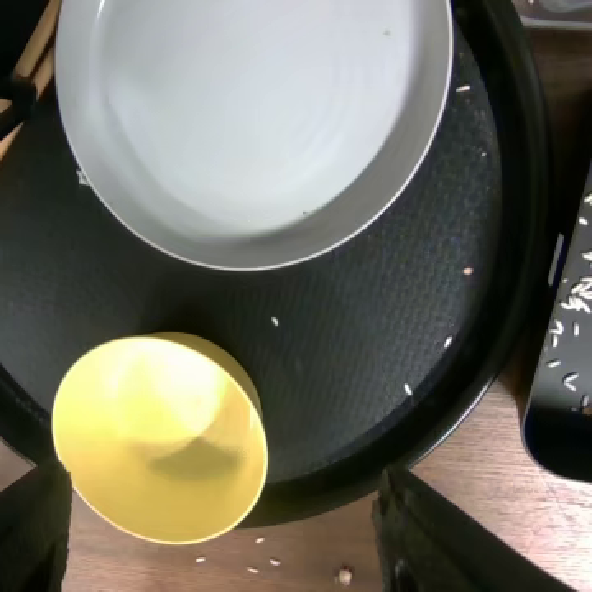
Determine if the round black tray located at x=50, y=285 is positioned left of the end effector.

yes

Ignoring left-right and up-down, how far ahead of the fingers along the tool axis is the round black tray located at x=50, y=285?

around 0.226m

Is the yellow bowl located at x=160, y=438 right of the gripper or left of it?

left

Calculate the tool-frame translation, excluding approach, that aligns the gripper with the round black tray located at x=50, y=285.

left: 0.105m, down: 0.059m

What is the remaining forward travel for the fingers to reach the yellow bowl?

around 0.186m

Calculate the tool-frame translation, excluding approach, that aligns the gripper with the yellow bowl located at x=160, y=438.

left: 0.037m, down: 0.142m

